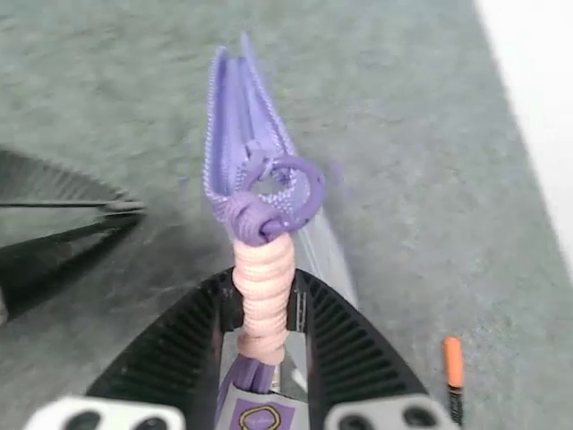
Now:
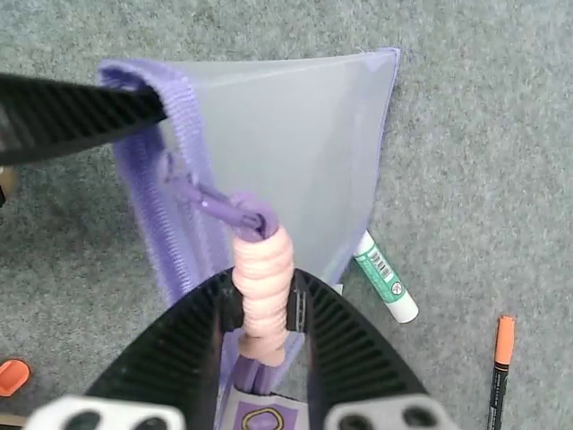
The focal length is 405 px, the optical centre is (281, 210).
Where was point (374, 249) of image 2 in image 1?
hidden
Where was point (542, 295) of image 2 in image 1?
[482, 310]
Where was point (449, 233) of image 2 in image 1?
[381, 264]
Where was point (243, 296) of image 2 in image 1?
moved
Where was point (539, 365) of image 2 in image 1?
[493, 380]
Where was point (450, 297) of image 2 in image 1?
[393, 328]
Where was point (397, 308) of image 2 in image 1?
hidden
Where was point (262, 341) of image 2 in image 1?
moved
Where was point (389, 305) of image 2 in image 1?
hidden
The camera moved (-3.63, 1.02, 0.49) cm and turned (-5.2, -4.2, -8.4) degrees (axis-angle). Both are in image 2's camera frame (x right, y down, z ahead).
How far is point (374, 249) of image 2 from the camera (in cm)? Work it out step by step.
Same point in image 1: hidden, so can't triangulate
Estimated depth ≈ 31.8 cm
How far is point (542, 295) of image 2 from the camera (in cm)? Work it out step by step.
Same point in image 1: (482, 310)
Lens distortion: small
With the camera's turn undone = (482, 310) rotated by (5.2, 4.2, 8.4) degrees = (501, 306)
Shift in x = 501 - 542 = -41 px
Pixels from centre = 501 - 281 = 220 px
Depth = (focal length · move right - pixels from centre · move ahead) / shift = (405 · (-3.63) - 220 · 0.49) / (-41) = (-1470.15 - 107.8) / (-41) = -1577.95 / (-41) = 38.5 cm
